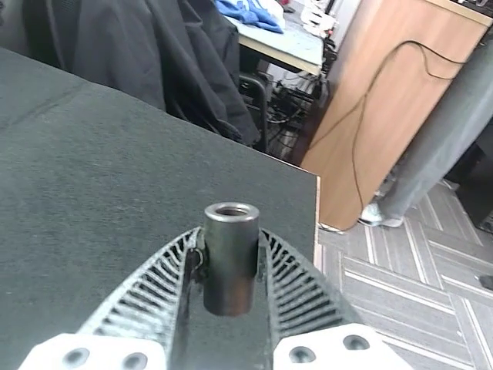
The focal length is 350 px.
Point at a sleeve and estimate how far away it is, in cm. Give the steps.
Position in the image: (229, 266)
Edge pixels: (224, 315), (233, 202)
Size in the image = √((233 − 224)² + (315 − 202)²) = 113 px
True size ≈ 4.2 cm
Distance = focal length × true size ÷ size in the image = 350 × 4.2 ÷ 113 = 13.0 cm
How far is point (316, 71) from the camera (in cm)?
102.8
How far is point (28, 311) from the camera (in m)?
0.199
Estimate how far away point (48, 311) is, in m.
0.203
